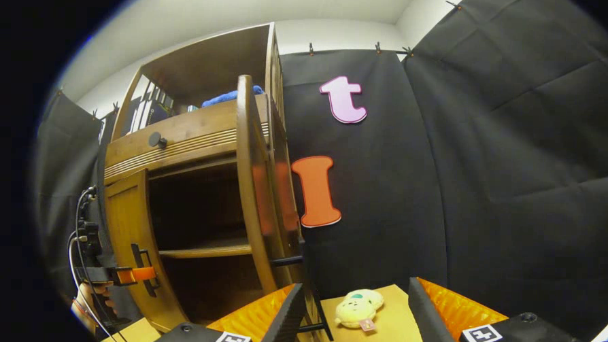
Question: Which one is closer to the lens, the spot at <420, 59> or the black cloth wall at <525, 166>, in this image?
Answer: the black cloth wall at <525, 166>

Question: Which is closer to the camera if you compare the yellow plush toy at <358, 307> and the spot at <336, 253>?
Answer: the yellow plush toy at <358, 307>

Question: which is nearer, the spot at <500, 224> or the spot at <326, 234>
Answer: the spot at <500, 224>

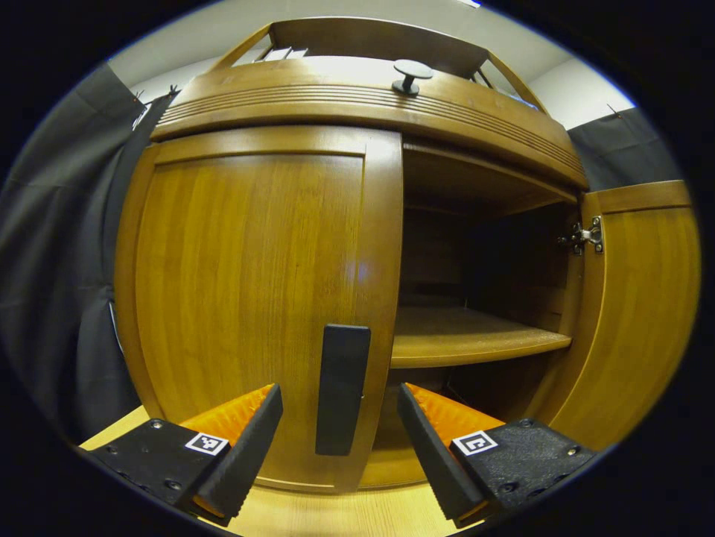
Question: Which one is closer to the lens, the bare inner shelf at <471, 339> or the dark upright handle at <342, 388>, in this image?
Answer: the dark upright handle

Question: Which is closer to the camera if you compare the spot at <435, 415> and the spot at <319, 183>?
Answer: the spot at <435, 415>

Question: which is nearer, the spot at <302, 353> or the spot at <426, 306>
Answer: the spot at <302, 353>

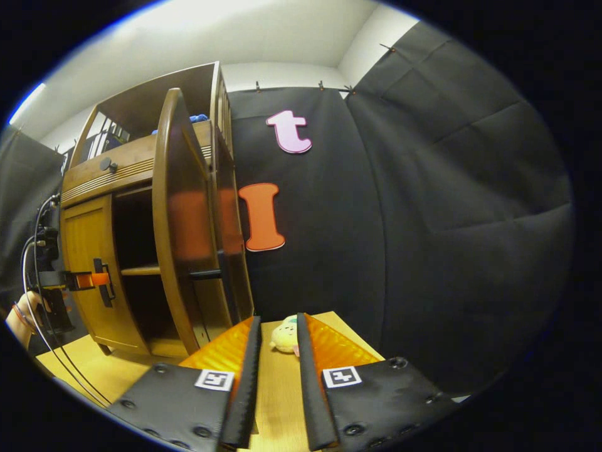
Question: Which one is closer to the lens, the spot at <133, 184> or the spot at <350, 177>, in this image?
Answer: the spot at <133, 184>

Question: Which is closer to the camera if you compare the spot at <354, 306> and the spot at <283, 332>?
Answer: the spot at <283, 332>

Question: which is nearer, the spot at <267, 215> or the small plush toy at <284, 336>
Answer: the small plush toy at <284, 336>

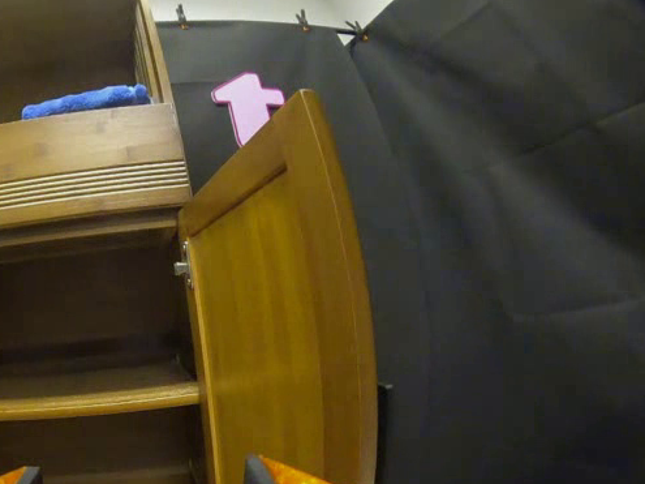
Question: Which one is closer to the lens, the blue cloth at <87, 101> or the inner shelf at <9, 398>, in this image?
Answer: the inner shelf

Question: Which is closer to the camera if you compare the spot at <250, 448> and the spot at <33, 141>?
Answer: the spot at <250, 448>

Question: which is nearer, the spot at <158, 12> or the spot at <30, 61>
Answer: the spot at <30, 61>

